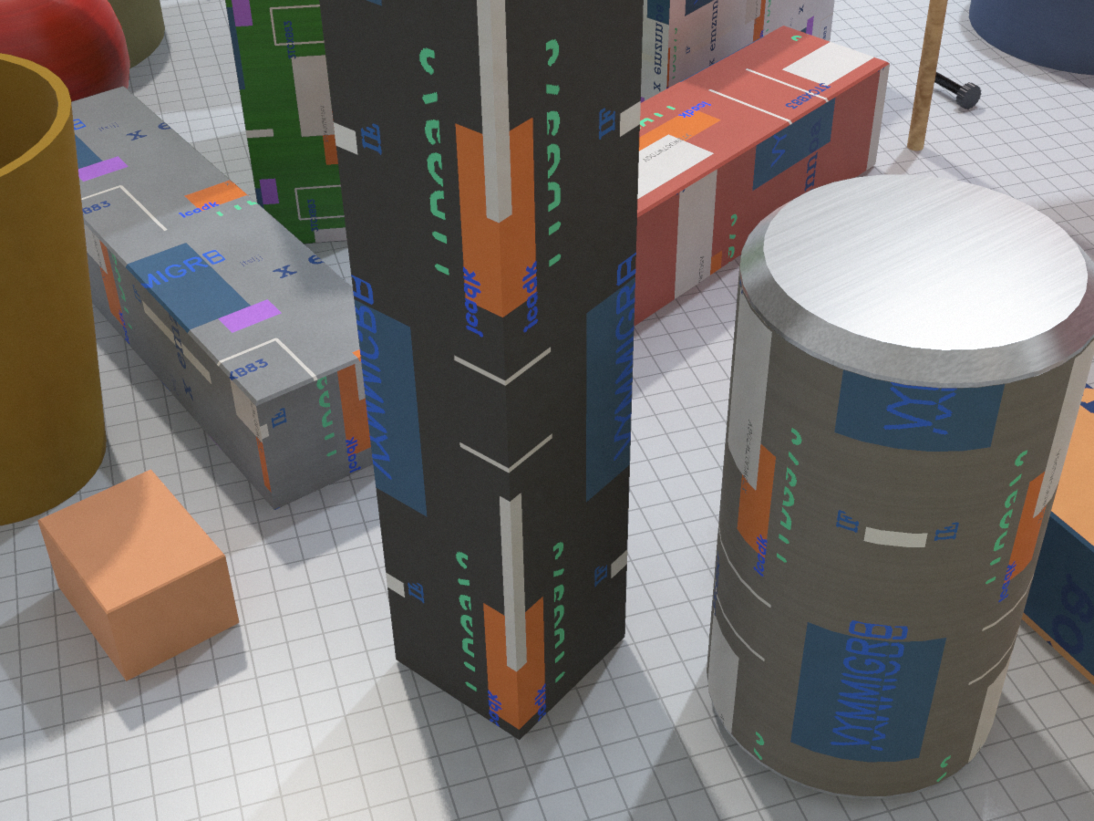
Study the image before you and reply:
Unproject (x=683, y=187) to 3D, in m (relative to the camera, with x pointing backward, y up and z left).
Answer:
(-0.449, 0.067, -0.041)

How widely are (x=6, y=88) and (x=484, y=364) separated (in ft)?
0.601

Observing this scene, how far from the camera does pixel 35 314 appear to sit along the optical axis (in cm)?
36.1

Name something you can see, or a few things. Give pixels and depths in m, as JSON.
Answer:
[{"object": "bolt", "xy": [963, 92], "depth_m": 0.565}, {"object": "can", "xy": [889, 473], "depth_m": 0.263}]

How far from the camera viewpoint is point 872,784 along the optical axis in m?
0.317

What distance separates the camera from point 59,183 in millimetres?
353

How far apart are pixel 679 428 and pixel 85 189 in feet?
0.650

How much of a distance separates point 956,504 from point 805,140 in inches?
9.82

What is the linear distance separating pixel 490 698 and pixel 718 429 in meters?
0.123

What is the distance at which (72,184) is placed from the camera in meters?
0.362

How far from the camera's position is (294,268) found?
423 millimetres

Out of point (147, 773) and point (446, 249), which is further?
point (147, 773)

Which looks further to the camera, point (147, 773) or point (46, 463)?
point (46, 463)

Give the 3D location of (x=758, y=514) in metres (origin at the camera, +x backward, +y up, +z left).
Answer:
(-0.289, -0.020, -0.041)

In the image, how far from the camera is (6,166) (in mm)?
336

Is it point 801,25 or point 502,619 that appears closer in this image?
point 502,619

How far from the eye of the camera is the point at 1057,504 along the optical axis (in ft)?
1.131

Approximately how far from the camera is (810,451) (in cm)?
26.9
